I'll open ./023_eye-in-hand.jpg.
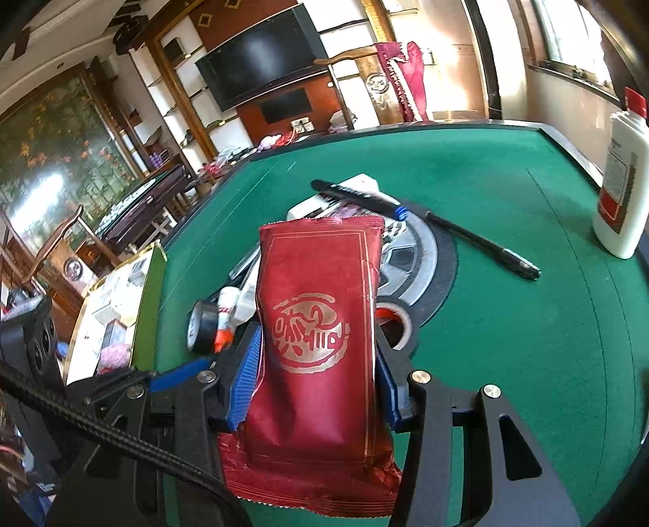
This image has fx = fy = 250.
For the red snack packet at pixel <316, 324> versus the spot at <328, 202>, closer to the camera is the red snack packet at pixel <316, 324>.
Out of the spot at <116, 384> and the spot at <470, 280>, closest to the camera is the spot at <116, 384>.
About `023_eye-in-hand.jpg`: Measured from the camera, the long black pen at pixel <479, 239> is 8.0 inches away.
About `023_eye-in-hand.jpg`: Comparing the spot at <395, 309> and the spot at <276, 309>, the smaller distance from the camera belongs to the spot at <276, 309>.
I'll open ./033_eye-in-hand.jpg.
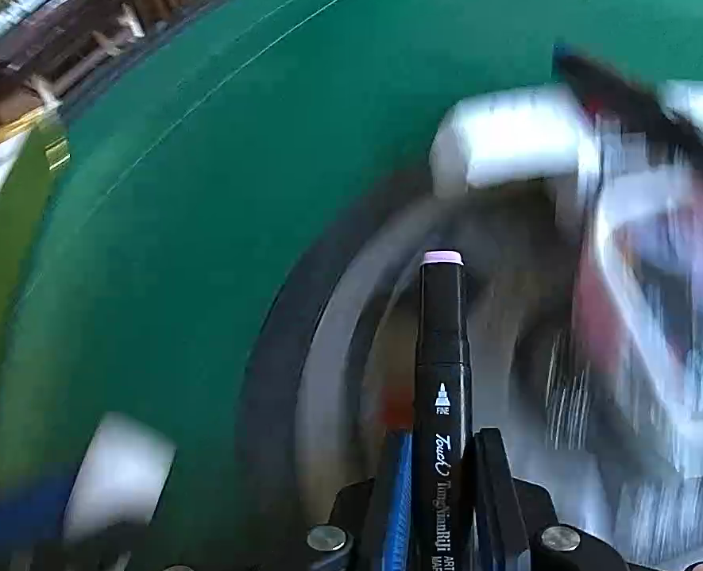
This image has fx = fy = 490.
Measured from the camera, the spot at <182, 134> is 10.7 inches away.
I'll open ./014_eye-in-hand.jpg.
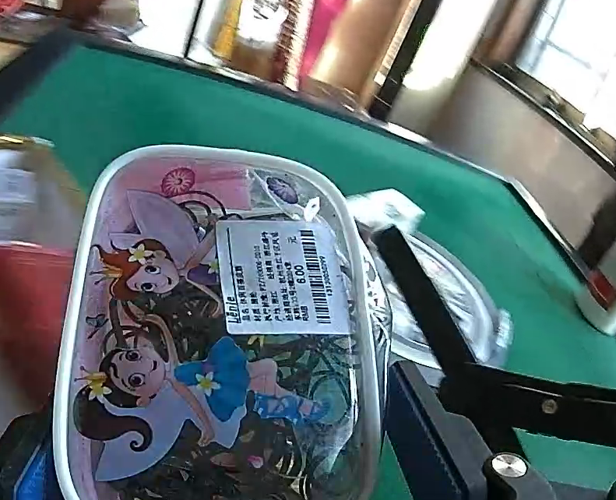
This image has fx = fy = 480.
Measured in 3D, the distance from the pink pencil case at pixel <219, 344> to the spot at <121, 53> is 26.3 inches.
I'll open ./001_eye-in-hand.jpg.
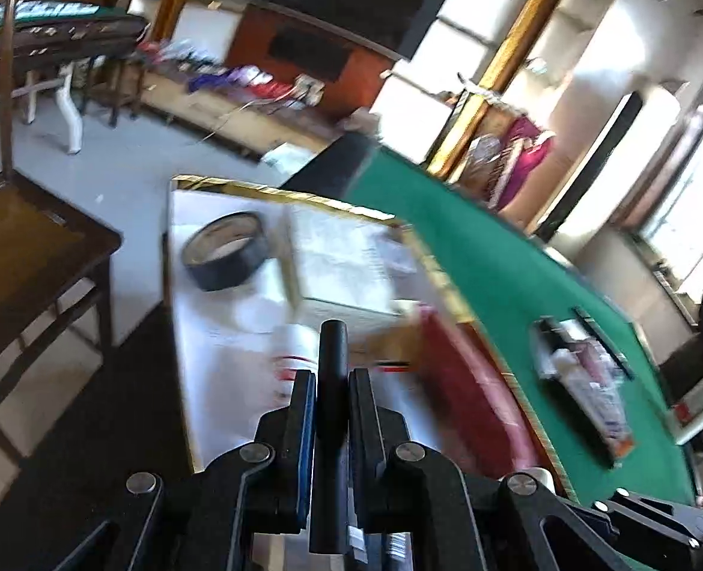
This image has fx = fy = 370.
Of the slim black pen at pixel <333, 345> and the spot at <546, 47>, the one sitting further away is the spot at <546, 47>.
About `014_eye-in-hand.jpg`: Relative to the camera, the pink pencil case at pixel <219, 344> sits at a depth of 3.9 inches.
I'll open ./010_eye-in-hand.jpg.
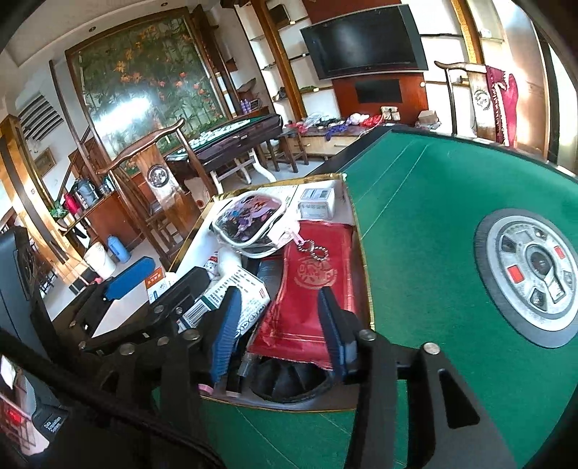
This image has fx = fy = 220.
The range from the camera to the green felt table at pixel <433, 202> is 10.6 inches.
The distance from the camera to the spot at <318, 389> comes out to 5.1 inches.
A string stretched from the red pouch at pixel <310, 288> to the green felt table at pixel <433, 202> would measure 9.7 inches.
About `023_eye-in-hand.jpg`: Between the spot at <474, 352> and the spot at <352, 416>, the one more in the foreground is the spot at <352, 416>.
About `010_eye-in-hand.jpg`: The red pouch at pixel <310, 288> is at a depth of 6.7 inches.
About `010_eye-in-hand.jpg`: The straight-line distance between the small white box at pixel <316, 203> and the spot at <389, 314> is 6.7 inches.
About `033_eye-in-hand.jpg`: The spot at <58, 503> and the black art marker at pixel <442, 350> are 4.6 inches apart.
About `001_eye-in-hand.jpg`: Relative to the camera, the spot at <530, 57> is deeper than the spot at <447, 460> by 62.5 inches.
